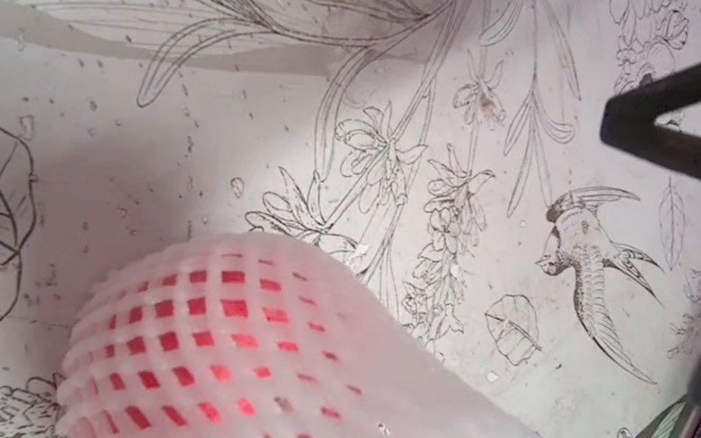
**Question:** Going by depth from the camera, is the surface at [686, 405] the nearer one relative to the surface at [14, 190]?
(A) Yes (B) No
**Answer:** B

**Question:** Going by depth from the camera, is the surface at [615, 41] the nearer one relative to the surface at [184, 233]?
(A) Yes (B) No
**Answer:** B

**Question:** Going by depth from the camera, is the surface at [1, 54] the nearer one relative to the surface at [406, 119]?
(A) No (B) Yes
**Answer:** B

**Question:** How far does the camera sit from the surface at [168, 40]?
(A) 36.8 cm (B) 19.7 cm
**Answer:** B

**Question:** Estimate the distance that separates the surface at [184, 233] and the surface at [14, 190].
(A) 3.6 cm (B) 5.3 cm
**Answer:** B

